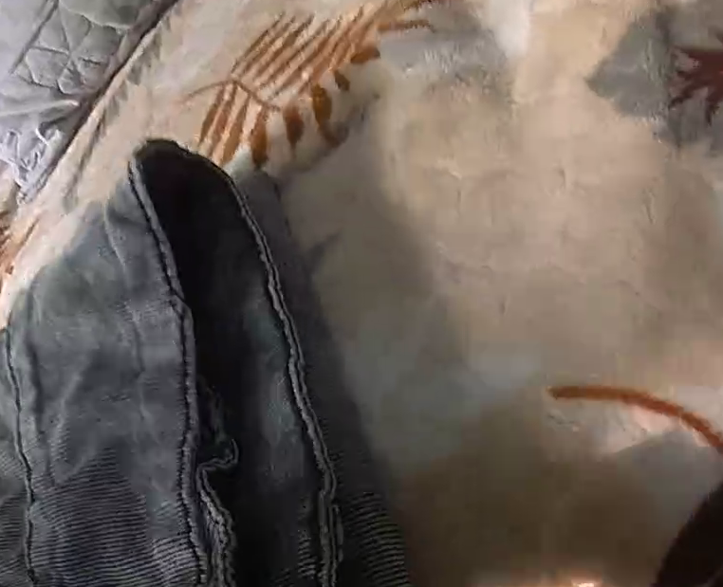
Measured from the camera, pixel (231, 199) is 17.5 cm away.
Seen from the camera, pixel (465, 163) lies at a depth of 17.0 cm.
Pixel (465, 163) lies at a distance from pixel (498, 236) of about 2.9 cm.
Pixel (487, 78) appears at a camera distance of 17.7 cm.
The camera depth at pixel (454, 173) is 17.1 cm.
